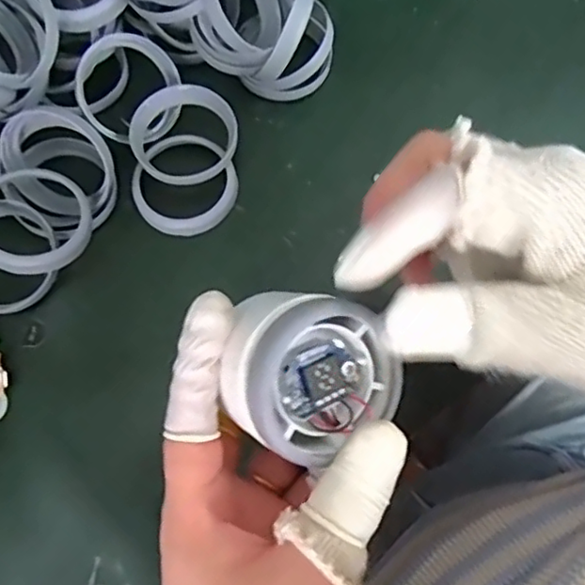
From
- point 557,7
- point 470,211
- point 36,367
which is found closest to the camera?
point 470,211

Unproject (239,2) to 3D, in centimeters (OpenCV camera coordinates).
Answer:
(-3.3, -17.8, 38.2)

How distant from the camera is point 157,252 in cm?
34.6

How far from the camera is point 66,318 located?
329 mm

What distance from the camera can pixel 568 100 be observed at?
397mm

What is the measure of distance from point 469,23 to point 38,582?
40.3 cm

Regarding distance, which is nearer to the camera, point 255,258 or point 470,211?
point 470,211

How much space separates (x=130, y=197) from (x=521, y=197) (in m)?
0.23

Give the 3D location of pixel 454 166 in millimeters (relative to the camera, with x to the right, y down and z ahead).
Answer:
(52, -40, 198)

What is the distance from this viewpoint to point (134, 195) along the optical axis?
34.9 centimetres

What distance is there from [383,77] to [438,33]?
0.155ft

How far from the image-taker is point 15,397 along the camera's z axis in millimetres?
320

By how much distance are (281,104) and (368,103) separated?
0.05m

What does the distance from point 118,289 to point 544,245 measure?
0.737 ft

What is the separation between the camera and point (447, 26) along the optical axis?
395 millimetres

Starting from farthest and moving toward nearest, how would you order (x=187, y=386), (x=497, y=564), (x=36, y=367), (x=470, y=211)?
(x=36, y=367) → (x=497, y=564) → (x=187, y=386) → (x=470, y=211)

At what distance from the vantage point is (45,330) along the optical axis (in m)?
0.33

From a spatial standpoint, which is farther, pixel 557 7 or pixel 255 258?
pixel 557 7

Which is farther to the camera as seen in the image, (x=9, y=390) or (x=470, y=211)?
(x=9, y=390)

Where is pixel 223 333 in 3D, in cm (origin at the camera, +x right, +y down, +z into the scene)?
(-2.5, 1.5, 22.5)

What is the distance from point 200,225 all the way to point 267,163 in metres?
0.06

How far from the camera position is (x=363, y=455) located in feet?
0.68

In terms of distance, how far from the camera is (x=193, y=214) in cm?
35.0
